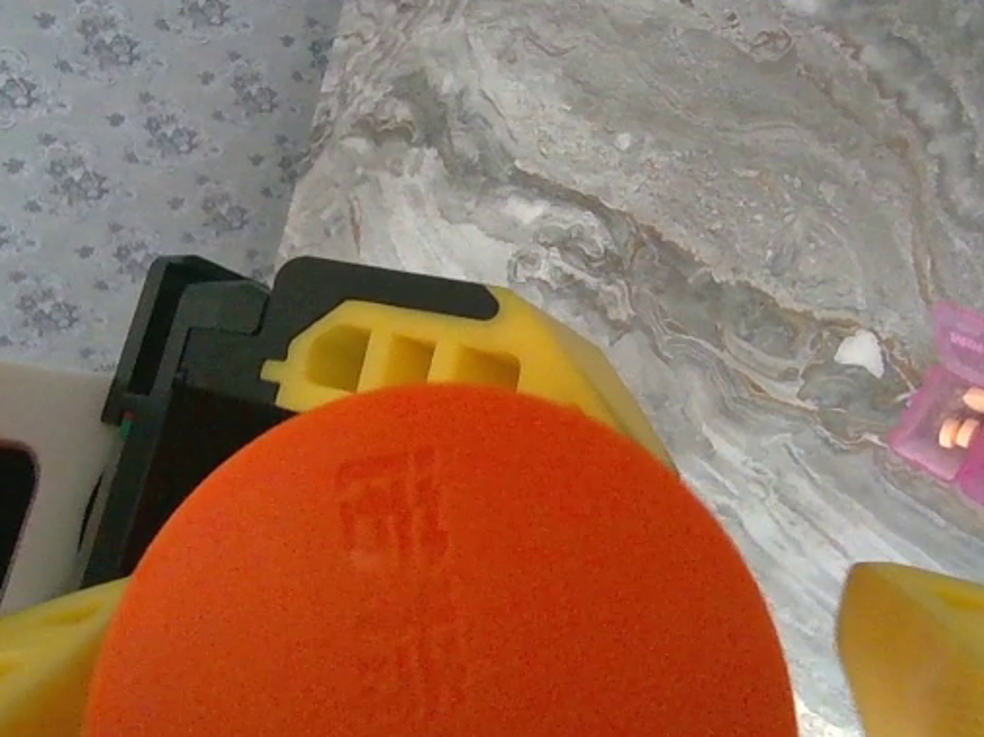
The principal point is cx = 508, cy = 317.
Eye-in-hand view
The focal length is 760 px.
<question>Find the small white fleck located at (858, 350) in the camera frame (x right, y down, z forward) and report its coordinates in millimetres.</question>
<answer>[153, 14, 330]</answer>
